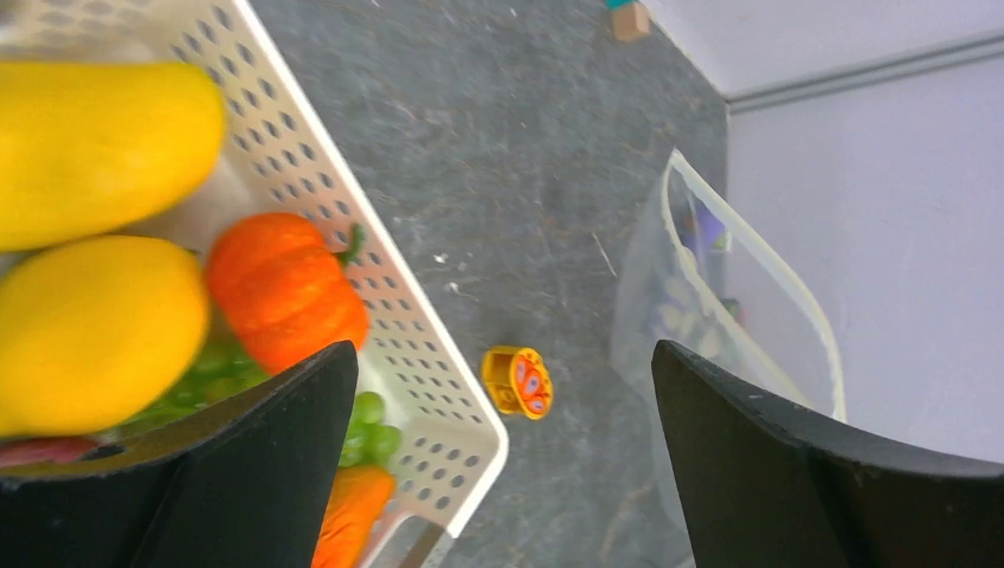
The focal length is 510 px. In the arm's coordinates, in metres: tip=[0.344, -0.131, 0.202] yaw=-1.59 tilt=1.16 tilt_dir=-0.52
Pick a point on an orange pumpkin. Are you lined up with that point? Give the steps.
Orange pumpkin: at (284, 290)
Where the gripper would land, going straight down: (246, 334)
Error right in the image ≈ -0.015 m (measured parallel to the ground, though from here the point appears right of the landing spot)
Error up in the image ≈ 0.021 m
Image right, in the arm's axes = (cos(yaw), sin(yaw)) = (cos(-1.59), sin(-1.59)) = (-0.019, -1.000)
Image up, in the arm's axes = (-sin(yaw), cos(yaw)) = (1.000, -0.019)
Move = error right × image right + error up × image up = -0.015 × (-0.019, -1.000) + 0.021 × (1.000, -0.019) = (0.021, 0.015) m
Goal = tip + move = (0.344, -0.131) + (0.021, 0.015) = (0.365, -0.116) m
Distance to move = √(0.021² + 0.015²) = 0.026 m
Lined up (within 0.02 m)? 0.026 ≥ 0.02, so no
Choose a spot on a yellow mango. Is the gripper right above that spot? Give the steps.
Yellow mango: at (95, 142)
Where the gripper would land, going straight down: (246, 334)
Error right in the image ≈ -0.077 m
Error up in the image ≈ 0.074 m
Image right, in the arm's axes = (cos(yaw), sin(yaw)) = (cos(-1.59), sin(-1.59)) = (-0.019, -1.000)
Image up, in the arm's axes = (-sin(yaw), cos(yaw)) = (1.000, -0.019)
Move = error right × image right + error up × image up = -0.077 × (-0.019, -1.000) + 0.074 × (1.000, -0.019) = (0.075, 0.076) m
Goal = tip + move = (0.344, -0.131) + (0.075, 0.076) = (0.419, -0.055) m
Distance to move = √(0.075² + 0.076²) = 0.107 m
Lined up (within 0.02 m)? 0.107 ≥ 0.02, so no
